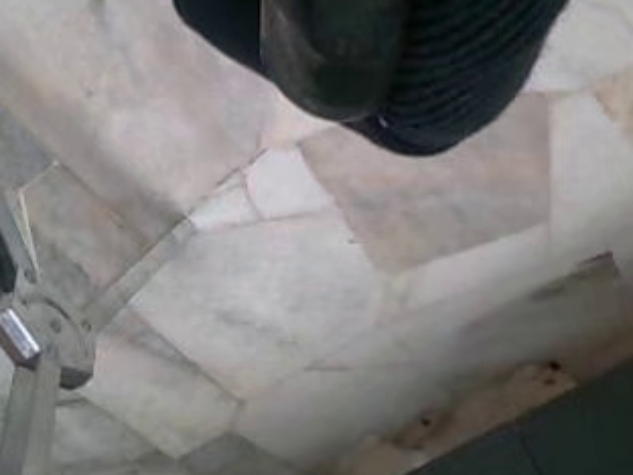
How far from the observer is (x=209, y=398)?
1114mm

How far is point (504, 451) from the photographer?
0.88m

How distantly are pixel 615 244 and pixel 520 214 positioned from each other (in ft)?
0.58

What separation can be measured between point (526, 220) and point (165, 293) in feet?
1.50

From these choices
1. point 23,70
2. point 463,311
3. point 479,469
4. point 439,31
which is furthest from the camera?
point 463,311

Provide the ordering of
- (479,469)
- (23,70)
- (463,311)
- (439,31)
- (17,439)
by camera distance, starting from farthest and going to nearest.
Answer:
(463,311)
(479,469)
(23,70)
(17,439)
(439,31)

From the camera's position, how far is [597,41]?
2.890 feet

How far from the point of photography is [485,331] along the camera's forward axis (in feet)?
3.81

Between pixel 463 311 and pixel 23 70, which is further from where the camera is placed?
pixel 463 311

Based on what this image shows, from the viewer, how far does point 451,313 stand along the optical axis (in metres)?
1.12

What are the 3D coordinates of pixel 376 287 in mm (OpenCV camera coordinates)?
(78, 63, 1052)

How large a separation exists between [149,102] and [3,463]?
439 millimetres

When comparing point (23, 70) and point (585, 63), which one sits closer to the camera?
point (23, 70)

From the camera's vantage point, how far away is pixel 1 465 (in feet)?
1.48

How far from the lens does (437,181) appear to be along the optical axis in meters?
0.96

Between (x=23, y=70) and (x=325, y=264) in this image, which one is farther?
(x=325, y=264)

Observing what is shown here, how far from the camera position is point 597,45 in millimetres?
883

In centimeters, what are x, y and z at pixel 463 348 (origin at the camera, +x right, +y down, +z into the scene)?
(21.1, 15.7, 117.3)

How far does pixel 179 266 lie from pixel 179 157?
152mm

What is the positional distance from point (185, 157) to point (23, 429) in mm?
432

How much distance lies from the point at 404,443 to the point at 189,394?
13.86 inches

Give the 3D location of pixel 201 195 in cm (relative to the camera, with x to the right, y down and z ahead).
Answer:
(-12.4, -4.6, 89.8)

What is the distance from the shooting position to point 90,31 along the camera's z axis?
29.40 inches
